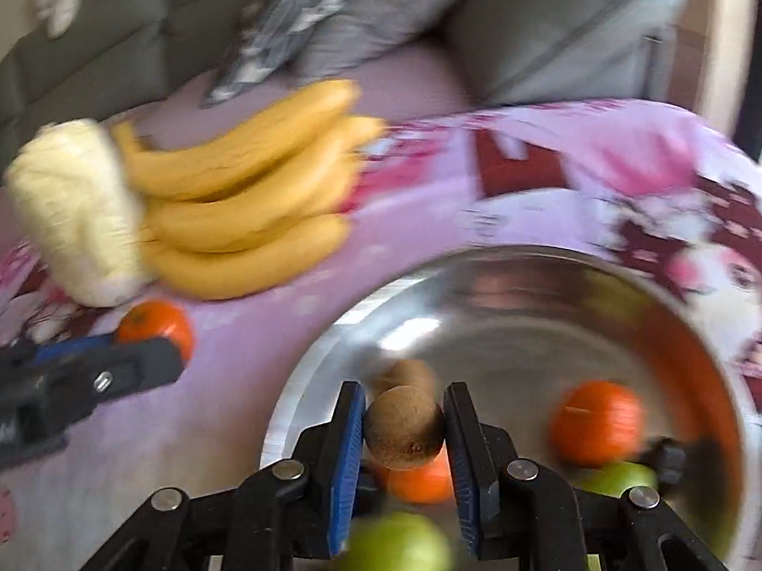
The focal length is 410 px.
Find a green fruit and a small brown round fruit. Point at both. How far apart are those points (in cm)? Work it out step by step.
Green fruit: at (397, 560), depth ≈ 13.4 cm
Small brown round fruit: at (404, 418), depth ≈ 10.8 cm
Gap in the image plane ≈ 7.3 cm
Depth gap = 13.4 − 10.8 = 2.6 cm
Straight-line distance = √(gap in the image plane² + depth gap²) = √(7.3² + 2.6²) = 7.7 cm
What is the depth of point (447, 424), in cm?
10.8
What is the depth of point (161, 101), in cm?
93.3
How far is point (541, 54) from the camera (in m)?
0.37
